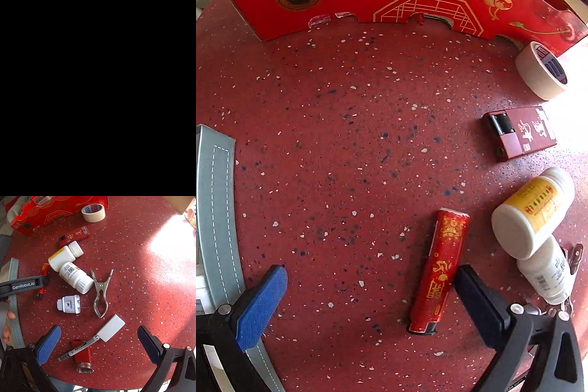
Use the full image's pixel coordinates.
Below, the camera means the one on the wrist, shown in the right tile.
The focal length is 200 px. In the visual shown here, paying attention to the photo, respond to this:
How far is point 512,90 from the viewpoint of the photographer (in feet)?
0.407

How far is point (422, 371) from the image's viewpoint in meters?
0.116

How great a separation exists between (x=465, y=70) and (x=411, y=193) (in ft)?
0.342

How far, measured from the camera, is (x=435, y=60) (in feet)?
0.392

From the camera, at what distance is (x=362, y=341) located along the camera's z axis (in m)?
0.112

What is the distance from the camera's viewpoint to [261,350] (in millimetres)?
98

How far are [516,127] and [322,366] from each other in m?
0.228

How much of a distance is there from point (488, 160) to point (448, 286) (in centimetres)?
8.2

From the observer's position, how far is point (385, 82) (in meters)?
0.116

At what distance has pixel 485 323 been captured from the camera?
0.069 metres

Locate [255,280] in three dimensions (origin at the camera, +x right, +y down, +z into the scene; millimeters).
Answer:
(-93, 57, 104)

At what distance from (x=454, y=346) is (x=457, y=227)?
0.339ft

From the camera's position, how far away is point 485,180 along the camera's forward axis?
4.67 inches

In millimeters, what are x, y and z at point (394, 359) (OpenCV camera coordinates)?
(6, 123, 114)
